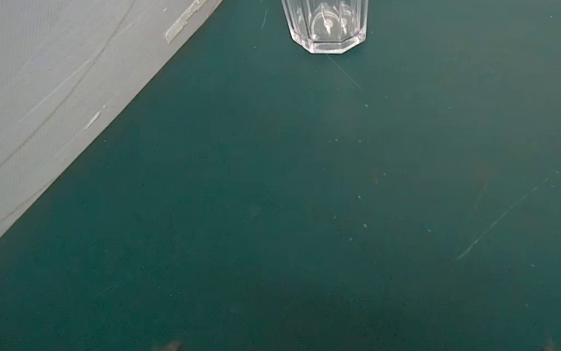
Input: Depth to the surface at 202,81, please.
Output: 29.8 cm
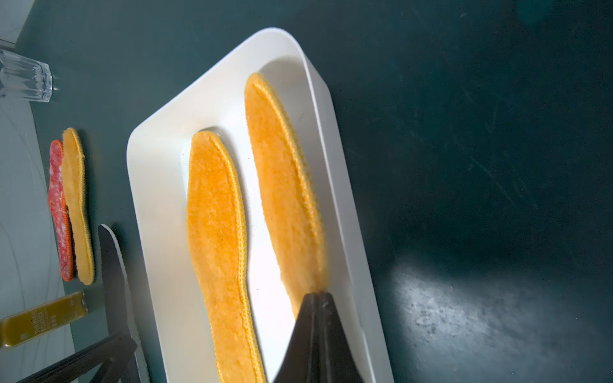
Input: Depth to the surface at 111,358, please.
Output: 18.2 cm
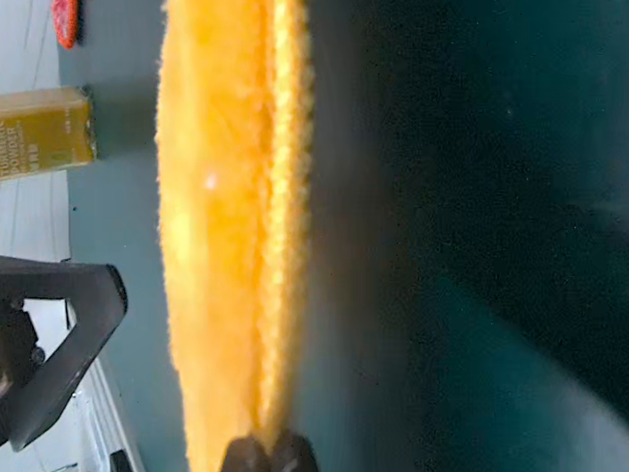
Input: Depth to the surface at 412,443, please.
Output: 13.7 cm
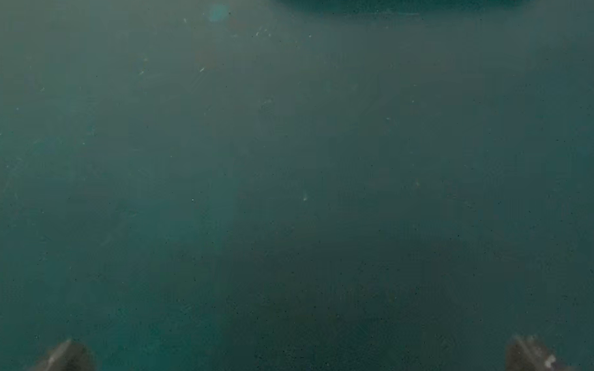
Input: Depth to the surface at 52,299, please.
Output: 17.4 cm
